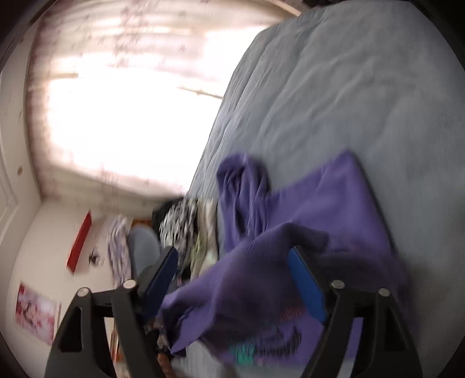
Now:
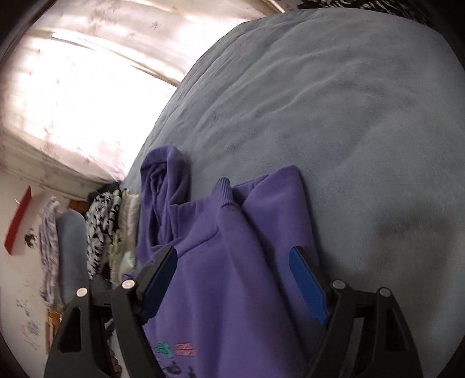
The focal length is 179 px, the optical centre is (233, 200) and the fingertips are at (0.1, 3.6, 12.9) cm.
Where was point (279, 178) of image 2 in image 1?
[341, 161]
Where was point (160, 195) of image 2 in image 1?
[242, 195]
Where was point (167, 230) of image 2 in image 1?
[256, 219]
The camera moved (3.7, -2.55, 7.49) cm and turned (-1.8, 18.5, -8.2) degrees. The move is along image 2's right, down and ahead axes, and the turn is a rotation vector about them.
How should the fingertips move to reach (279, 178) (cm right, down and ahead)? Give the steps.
Same point in image 1: (341, 161)
Lens distortion: too large to triangulate
Depth by eye ≈ 15.3 cm
Right of the camera = (x − centre x) × depth ÷ focal length = (279 − 233) × 15.3 ÷ 179 = 3.9 cm
Down from the camera = (y − centre y) × depth ÷ focal length = (178 − 200) × 15.3 ÷ 179 = -1.9 cm
Offset = (right, down, depth) − fingertips = (3.9, -1.9, 15.3) − (0.1, 3.6, 12.9) = (3.8, -5.5, 2.4) cm
Between the fingers? no
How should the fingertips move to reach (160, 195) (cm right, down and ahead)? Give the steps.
Same point in image 1: (242, 195)
Lens distortion: too large to triangulate
Depth by eye ≈ 34.3 cm
Right of the camera ≈ -15.0 cm
Down from the camera ≈ -0.9 cm
Offset = (right, down, depth) − fingertips = (-15.0, -0.9, 34.3) − (0.1, 3.6, 12.9) = (-15.1, -4.5, 21.4) cm
Between the fingers? no
